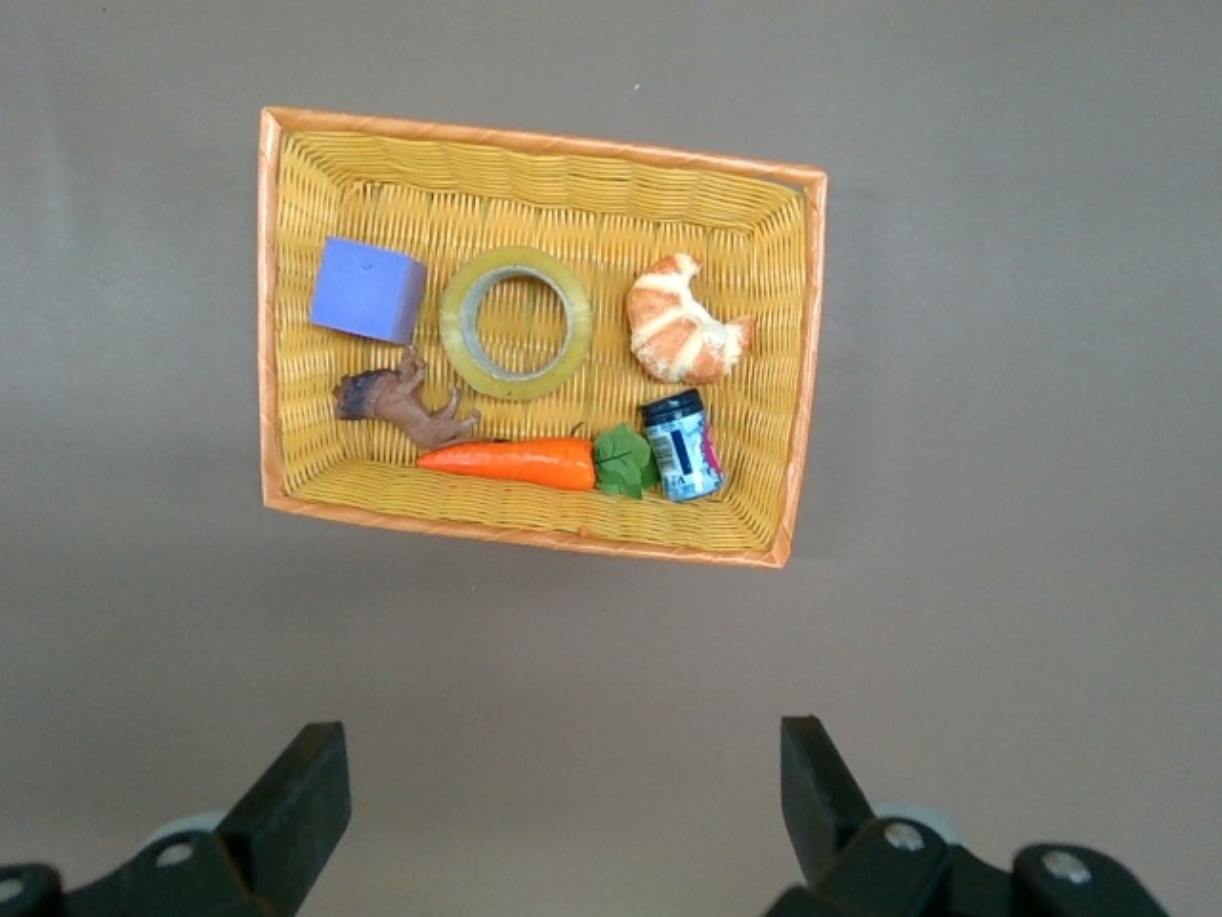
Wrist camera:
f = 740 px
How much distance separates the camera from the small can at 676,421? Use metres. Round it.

About 0.55 m from the camera.

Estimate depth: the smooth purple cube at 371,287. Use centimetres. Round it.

It's about 52 cm away.

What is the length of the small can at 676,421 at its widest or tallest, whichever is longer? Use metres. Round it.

Estimated 0.08 m.

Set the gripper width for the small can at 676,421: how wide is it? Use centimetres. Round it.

Somewhere near 4 cm.

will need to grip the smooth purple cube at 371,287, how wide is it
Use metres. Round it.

It measures about 0.07 m.

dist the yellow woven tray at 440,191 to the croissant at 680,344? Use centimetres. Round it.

Roughly 22 cm.

